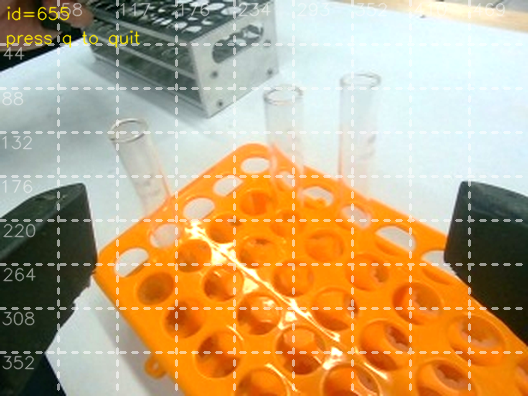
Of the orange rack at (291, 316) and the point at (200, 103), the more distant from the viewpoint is the point at (200, 103).
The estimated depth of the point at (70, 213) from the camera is 0.075 meters.
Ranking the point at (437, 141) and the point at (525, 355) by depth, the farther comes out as the point at (437, 141).
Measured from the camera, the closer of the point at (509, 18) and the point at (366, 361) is the point at (366, 361).
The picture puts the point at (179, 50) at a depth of 0.320 meters.
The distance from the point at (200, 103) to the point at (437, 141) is 0.206 meters.
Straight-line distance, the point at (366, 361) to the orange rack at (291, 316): 0.032 meters.
